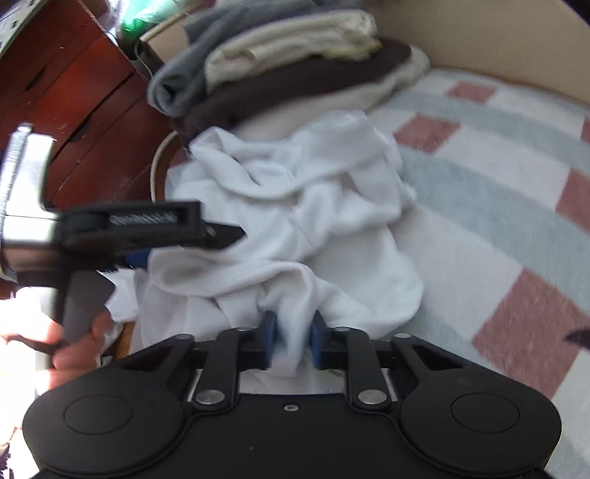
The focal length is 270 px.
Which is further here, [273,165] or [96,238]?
[273,165]

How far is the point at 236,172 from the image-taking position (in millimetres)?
213

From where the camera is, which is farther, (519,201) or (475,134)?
(475,134)

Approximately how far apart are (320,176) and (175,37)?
0.809 m

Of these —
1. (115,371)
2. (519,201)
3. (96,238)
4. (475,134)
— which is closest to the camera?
(115,371)

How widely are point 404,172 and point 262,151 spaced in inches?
5.47

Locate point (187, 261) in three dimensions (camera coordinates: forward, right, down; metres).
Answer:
(0.156, -0.057, 0.002)

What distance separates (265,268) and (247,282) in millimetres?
12

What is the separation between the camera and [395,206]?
0.616 feet

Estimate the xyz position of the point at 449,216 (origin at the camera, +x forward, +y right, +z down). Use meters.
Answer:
(0.195, 0.133, -0.033)

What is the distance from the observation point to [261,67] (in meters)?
0.261

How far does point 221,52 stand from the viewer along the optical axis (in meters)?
0.237

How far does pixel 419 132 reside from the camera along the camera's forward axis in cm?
27.3

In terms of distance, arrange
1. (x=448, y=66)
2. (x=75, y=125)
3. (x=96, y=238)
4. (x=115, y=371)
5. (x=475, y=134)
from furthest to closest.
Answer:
(x=75, y=125)
(x=448, y=66)
(x=475, y=134)
(x=96, y=238)
(x=115, y=371)

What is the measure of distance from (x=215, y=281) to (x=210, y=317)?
0.020m

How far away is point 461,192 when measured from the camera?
201mm

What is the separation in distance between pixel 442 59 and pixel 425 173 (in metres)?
0.317

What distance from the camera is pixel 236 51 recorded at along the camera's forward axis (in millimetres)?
240

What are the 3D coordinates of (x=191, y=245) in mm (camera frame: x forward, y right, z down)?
(151, -52, -7)

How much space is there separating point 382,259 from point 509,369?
11.3 cm

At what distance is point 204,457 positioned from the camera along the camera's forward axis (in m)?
0.040

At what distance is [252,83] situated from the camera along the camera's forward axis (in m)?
0.270

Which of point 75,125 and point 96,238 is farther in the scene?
point 75,125
